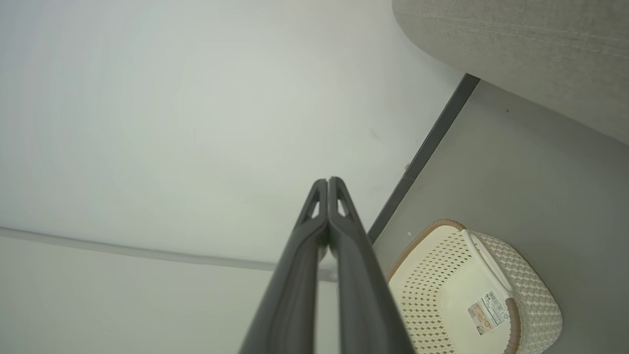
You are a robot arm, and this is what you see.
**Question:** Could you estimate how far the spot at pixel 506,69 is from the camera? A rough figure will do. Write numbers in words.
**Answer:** ten inches

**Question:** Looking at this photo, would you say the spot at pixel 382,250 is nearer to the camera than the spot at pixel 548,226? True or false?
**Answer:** false

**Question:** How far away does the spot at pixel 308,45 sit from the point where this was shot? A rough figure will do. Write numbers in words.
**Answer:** twenty inches

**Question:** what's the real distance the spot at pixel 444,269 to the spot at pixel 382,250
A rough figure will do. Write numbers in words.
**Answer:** twelve inches

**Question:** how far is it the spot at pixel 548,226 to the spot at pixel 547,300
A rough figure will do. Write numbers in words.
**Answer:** five inches

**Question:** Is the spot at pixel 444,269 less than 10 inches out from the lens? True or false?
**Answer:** false

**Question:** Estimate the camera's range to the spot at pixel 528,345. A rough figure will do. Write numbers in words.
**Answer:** twelve inches

